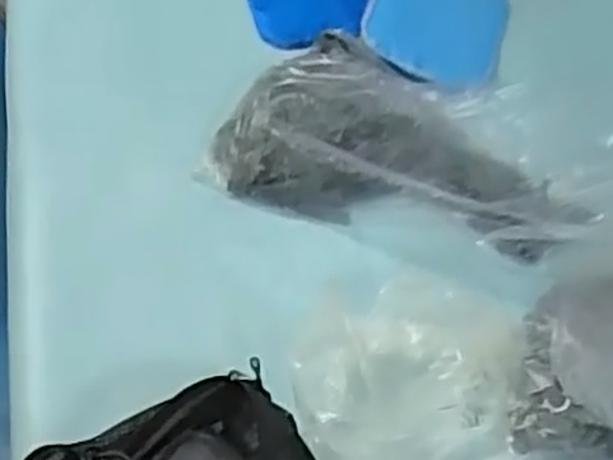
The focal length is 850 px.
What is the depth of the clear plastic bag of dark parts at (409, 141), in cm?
80.8
